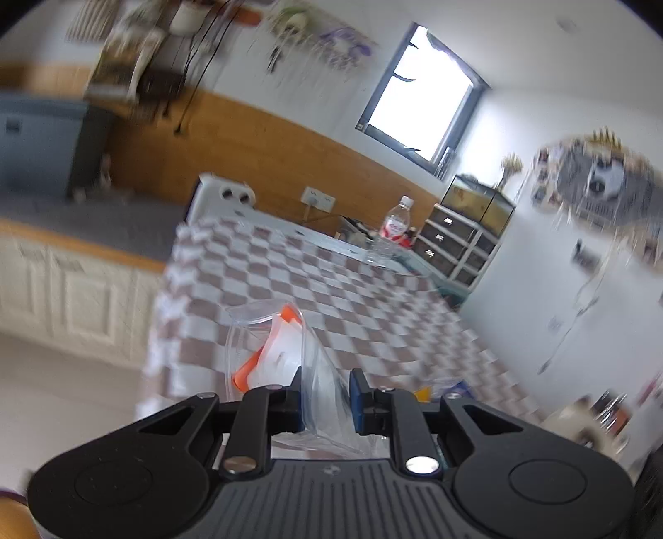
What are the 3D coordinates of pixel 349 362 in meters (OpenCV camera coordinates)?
(0.024, 0.075, 0.386)

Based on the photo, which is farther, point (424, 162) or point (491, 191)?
point (424, 162)

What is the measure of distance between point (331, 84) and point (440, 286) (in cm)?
108.0

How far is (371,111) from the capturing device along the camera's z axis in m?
1.34

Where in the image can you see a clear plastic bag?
(282,332)

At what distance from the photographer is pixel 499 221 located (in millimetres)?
1241

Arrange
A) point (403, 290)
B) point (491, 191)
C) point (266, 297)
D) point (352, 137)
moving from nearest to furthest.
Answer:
point (266, 297) → point (403, 290) → point (491, 191) → point (352, 137)

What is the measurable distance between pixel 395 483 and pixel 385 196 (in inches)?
66.53

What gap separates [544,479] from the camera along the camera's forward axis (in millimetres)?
49

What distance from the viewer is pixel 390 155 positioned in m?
1.50

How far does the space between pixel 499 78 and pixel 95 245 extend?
2132 mm

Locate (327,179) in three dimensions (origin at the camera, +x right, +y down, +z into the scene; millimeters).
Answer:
(-18, -613, 1458)

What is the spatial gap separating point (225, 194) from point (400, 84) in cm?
115.9

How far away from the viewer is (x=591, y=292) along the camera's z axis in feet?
2.84

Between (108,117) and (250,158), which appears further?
(250,158)

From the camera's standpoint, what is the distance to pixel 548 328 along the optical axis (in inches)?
39.90

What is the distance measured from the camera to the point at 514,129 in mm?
1264

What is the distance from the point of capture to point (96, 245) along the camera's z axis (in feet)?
2.35
